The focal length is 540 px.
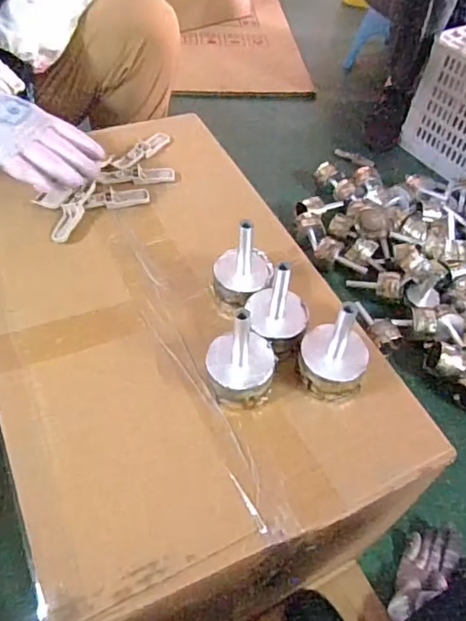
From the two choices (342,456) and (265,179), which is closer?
(342,456)

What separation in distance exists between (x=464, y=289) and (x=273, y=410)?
0.699 m

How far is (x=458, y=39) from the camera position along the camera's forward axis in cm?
124.8

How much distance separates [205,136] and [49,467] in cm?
50.8

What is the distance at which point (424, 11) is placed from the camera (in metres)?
1.237

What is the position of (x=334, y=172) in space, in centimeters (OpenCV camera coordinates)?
(24.1, -32.7, 125.3)

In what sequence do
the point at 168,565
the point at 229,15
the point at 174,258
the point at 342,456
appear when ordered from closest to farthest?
the point at 168,565 < the point at 342,456 < the point at 174,258 < the point at 229,15

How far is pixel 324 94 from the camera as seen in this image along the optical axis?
6.074ft

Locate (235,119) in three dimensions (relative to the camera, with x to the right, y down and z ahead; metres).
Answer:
(0.006, -0.537, 1.482)

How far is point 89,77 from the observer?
0.814 m

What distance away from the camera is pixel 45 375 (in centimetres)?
50.5

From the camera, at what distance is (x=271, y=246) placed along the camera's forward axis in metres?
0.641

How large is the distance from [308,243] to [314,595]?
2.219 feet

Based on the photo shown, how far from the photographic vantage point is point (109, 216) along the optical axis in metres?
0.651

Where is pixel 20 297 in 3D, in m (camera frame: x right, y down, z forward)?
(-0.224, -0.014, 0.573)

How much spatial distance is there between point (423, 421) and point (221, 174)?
0.401 m

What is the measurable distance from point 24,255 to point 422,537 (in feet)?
2.141

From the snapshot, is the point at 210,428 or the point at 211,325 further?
the point at 211,325

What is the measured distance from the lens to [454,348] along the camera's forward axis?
0.948 m

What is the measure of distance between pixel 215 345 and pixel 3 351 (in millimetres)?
211

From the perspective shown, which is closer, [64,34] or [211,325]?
[211,325]

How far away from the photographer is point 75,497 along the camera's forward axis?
446 mm

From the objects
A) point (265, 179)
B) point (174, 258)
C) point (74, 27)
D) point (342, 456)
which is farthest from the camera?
point (265, 179)
